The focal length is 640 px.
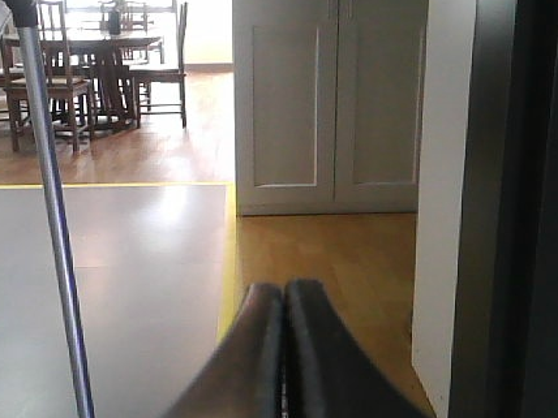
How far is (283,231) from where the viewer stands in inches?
115.65

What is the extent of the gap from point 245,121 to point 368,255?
0.861 metres

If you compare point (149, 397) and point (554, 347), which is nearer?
point (554, 347)

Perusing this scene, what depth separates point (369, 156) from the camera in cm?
308.4

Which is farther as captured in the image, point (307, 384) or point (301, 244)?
point (301, 244)

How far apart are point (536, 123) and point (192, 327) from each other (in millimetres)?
1878

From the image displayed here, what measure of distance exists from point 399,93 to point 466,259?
265.2 cm

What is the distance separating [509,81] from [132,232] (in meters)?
2.758

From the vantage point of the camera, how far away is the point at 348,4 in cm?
283.7

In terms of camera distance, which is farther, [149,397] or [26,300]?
[26,300]

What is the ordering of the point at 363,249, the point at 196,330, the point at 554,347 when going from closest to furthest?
the point at 554,347
the point at 196,330
the point at 363,249

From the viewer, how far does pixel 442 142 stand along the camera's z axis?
1568mm

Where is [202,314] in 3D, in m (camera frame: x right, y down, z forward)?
(-0.260, 0.357, 2.216)

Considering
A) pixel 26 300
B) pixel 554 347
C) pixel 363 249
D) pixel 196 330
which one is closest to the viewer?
pixel 554 347

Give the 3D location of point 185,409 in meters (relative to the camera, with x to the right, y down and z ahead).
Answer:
(-0.011, 0.024, 0.079)

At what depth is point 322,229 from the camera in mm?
2946

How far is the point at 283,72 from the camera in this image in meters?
2.929

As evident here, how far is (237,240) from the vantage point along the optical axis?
9.331 ft

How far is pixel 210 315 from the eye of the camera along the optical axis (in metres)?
2.204

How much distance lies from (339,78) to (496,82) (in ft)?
8.620

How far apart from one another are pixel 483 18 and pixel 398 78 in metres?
2.652

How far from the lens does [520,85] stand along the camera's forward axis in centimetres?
36.0

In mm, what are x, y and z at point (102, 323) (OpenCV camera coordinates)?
(-588, 379, 2181)
